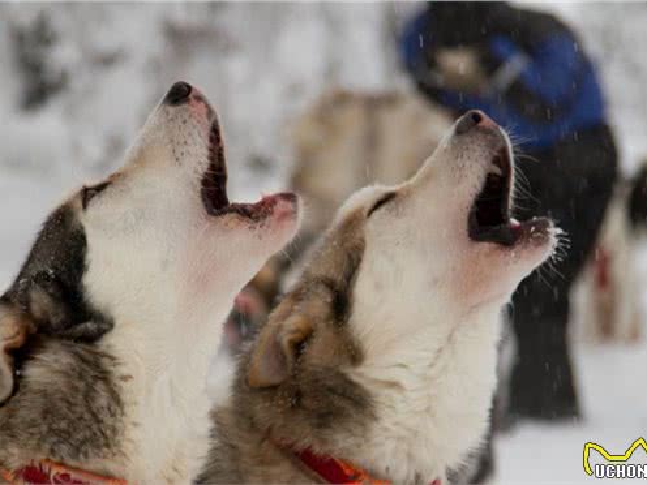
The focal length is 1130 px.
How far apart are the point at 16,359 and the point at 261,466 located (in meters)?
0.83

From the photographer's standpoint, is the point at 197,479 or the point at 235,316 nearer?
the point at 197,479

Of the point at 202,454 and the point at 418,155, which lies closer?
the point at 202,454

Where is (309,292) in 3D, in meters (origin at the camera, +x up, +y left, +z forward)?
(-0.16, 0.04, 3.50)

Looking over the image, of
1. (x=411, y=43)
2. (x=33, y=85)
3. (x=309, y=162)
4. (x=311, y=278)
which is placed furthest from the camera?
(x=33, y=85)

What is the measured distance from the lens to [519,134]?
20.1ft

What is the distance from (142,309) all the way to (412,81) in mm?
3933

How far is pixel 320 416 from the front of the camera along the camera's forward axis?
3.32 m

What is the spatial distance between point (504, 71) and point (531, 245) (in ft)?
10.2

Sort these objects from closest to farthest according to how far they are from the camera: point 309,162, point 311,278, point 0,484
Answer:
point 0,484, point 311,278, point 309,162

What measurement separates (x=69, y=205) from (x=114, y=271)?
0.85ft

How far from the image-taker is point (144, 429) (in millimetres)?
3000

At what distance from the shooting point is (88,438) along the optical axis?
294 cm

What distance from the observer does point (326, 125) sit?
858cm

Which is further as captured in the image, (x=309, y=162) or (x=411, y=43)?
(x=309, y=162)

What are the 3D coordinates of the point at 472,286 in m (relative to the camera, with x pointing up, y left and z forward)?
(-0.13, -0.45, 3.38)

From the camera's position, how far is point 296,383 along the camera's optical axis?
3386mm

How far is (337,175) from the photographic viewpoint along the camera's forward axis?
8229 millimetres

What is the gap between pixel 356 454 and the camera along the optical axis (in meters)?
3.29

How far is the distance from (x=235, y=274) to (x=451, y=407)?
763mm

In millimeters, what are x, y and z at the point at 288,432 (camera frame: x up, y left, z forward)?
(-563, 102, 3341)

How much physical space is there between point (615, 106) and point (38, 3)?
27.2 feet

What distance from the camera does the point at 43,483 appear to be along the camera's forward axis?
290 cm
